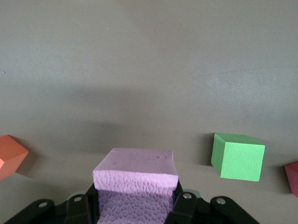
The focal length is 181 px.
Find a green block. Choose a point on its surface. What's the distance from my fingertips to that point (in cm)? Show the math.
Where the fingertips would meet: at (138, 178), depth ≈ 16.4 cm
Green block: at (238, 156), depth ≈ 28.3 cm
Ahead = object depth - fingertip depth = 28.3 - 16.4 = 11.9 cm
Right of the fingertips ≈ 15.0 cm
Down from the fingertips ≈ 0.9 cm
Distance = sqrt(ahead^2 + right^2 + down^2) = sqrt(11.9^2 + 15.0^2 + 0.9^2) = 19.2 cm
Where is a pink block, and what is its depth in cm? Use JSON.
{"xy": [135, 182], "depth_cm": 12.3}
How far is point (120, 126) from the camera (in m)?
0.35
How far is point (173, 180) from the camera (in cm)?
12.3
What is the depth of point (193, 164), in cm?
35.0
